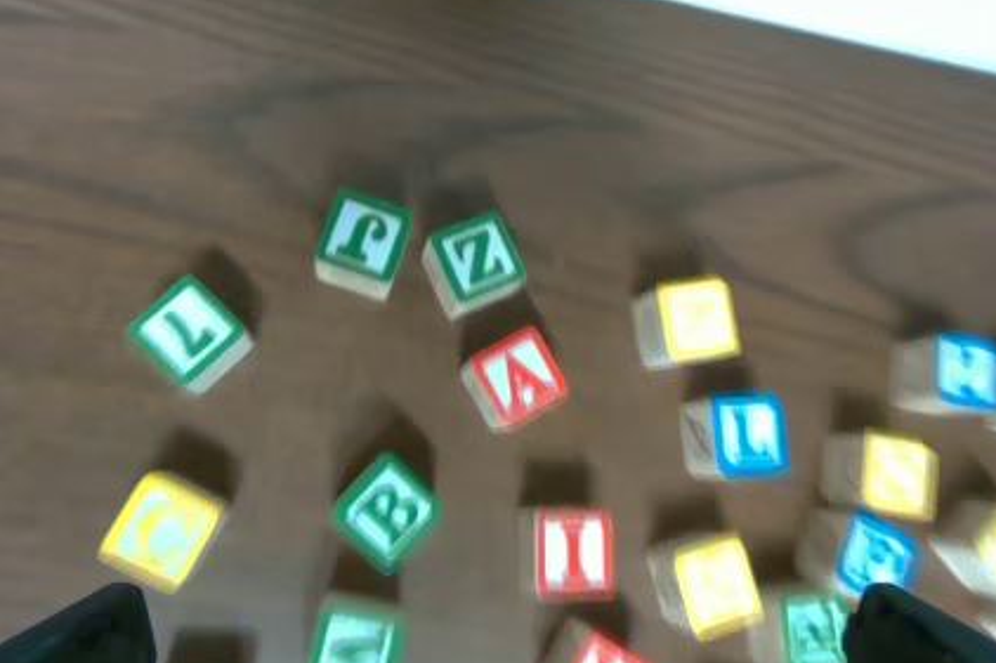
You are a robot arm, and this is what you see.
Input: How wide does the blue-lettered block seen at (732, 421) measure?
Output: 4.2 centimeters
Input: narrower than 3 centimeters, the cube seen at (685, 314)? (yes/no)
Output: No
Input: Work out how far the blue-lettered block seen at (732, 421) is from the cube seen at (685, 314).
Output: 4.6 centimeters
